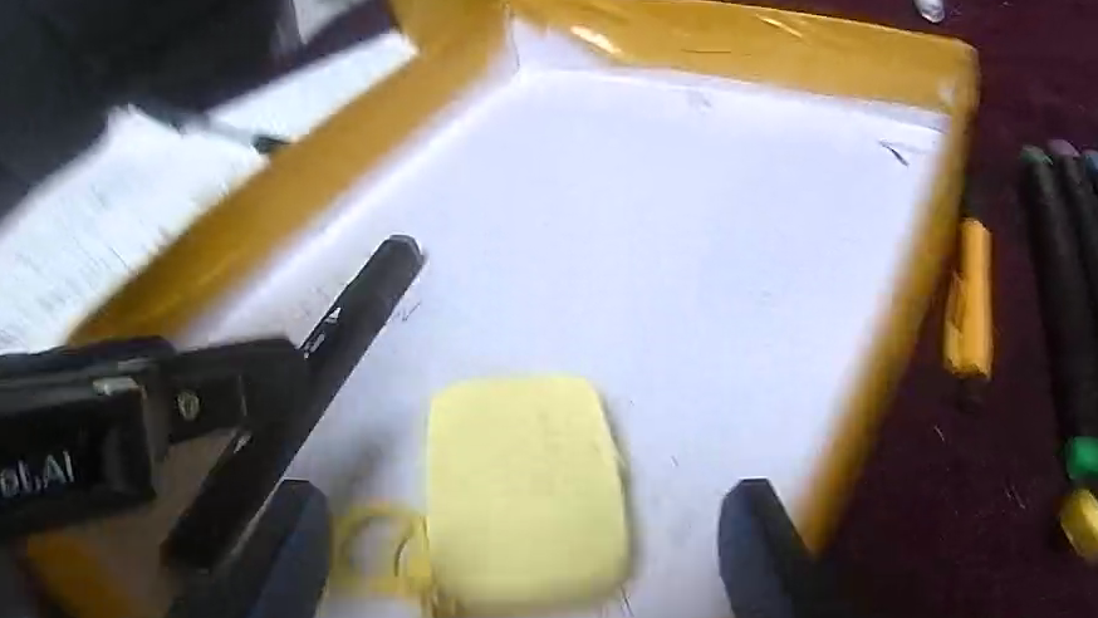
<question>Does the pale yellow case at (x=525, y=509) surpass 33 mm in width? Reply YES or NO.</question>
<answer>YES.</answer>
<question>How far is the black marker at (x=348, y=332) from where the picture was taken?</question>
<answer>248 mm.</answer>
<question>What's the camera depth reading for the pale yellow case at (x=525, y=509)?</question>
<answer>170 mm.</answer>
